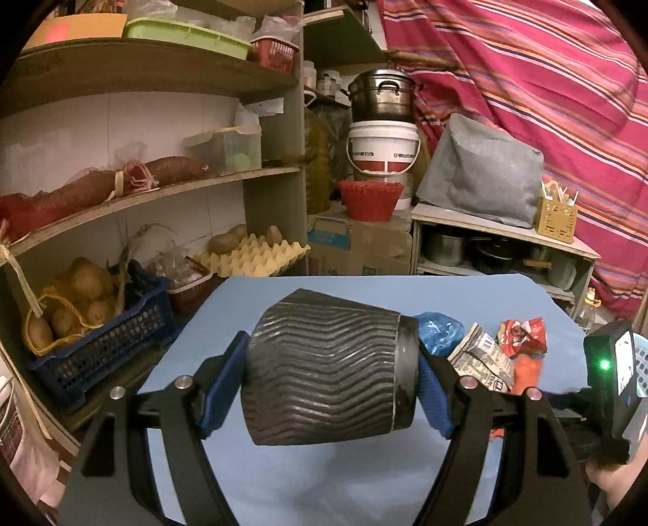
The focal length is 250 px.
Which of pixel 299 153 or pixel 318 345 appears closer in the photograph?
pixel 318 345

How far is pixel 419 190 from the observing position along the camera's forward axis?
961 millimetres

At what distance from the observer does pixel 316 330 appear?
0.319 feet

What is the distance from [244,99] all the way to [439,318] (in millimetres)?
900

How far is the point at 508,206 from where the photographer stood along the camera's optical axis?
0.689 metres

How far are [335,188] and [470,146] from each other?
630 millimetres

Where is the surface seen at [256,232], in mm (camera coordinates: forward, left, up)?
(934, 263, 128)

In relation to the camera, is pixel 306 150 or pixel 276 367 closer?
pixel 276 367

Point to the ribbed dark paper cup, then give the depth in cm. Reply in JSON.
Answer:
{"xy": [327, 372], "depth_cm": 8.7}

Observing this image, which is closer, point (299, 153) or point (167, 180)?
point (167, 180)

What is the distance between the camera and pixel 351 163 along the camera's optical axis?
0.989 metres

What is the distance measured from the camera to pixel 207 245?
2.587 ft

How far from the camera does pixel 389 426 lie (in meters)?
0.082

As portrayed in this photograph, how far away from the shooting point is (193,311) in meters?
0.505

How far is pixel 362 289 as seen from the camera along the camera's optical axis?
46.1 cm

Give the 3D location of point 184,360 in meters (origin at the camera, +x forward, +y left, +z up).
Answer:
(0.300, 0.201, -0.137)

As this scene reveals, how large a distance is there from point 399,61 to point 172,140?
110.1cm

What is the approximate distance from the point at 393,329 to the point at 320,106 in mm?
1147
